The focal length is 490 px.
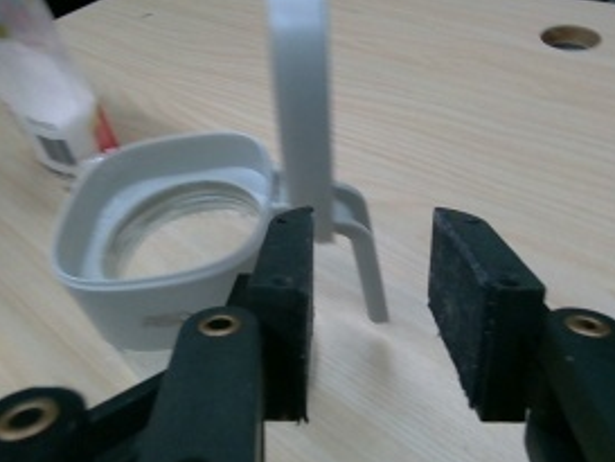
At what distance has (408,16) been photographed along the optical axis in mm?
482

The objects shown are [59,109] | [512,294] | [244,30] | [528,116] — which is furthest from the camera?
[244,30]

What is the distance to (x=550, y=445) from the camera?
6.9cm

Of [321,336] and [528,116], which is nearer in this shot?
[321,336]

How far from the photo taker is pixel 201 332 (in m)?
0.07

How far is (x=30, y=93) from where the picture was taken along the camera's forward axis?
0.29m

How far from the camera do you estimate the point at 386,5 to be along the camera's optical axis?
505 mm

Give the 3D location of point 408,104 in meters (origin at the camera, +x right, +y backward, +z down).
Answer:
(0.079, -0.374, -0.098)

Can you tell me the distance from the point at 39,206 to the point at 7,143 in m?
0.11

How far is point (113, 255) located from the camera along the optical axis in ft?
0.61

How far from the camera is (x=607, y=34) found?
1.338ft

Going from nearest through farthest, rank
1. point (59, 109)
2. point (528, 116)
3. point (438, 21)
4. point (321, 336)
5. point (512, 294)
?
point (512, 294)
point (321, 336)
point (59, 109)
point (528, 116)
point (438, 21)

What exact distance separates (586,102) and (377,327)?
0.24 meters

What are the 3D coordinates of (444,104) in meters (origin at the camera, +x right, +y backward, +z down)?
(0.105, -0.367, -0.097)

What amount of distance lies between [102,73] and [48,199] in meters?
0.18

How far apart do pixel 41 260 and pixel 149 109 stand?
0.552 ft

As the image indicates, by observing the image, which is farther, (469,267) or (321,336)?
(321,336)

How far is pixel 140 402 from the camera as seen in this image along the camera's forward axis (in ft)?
0.23

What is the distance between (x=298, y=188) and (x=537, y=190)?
0.20m

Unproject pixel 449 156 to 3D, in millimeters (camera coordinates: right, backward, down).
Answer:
(96, -325, -50)

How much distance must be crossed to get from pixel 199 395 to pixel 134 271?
0.826 feet

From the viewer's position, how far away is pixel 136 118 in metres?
0.41

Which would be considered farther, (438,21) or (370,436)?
(438,21)
